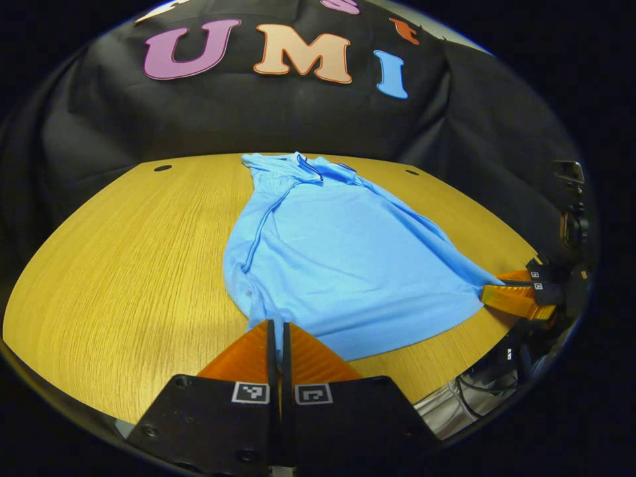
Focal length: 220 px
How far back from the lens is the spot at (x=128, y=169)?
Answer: 479 millimeters
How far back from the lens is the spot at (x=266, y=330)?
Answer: 122 millimeters
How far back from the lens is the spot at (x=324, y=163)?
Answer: 450 millimeters
